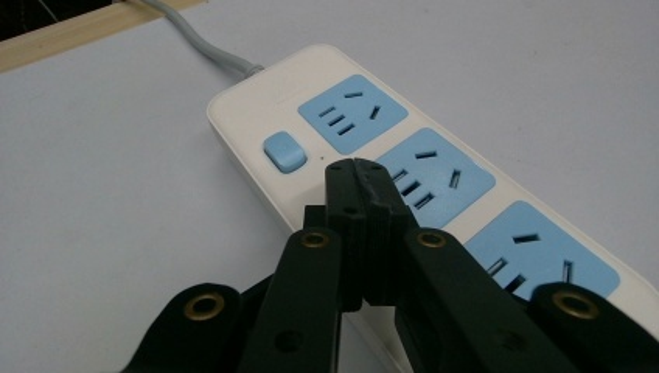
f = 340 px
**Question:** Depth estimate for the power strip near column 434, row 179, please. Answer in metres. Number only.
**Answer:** 0.12

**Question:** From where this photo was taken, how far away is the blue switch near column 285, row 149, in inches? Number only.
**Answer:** 5

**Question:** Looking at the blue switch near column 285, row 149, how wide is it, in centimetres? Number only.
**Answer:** 1

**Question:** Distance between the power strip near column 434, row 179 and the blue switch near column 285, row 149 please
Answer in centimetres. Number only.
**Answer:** 6

